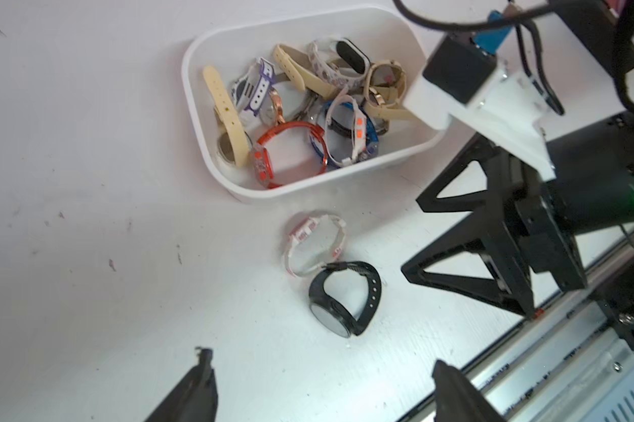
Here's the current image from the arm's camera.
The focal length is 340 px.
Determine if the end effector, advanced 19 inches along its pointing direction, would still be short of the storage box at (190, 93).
no

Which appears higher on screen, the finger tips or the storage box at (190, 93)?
the storage box at (190, 93)

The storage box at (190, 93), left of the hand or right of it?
left

